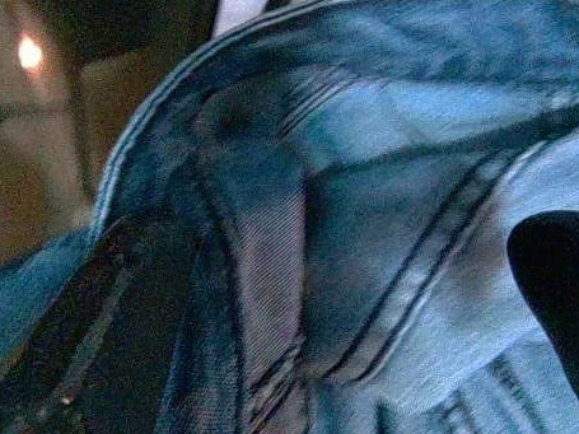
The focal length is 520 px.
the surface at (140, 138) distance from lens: 10.9 centimetres
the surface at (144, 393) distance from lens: 8.0 centimetres
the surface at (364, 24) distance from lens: 12.2 centimetres
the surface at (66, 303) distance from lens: 7.0 centimetres
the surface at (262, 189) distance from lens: 11.7 centimetres
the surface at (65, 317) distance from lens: 6.8 centimetres
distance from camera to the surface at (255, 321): 11.1 centimetres
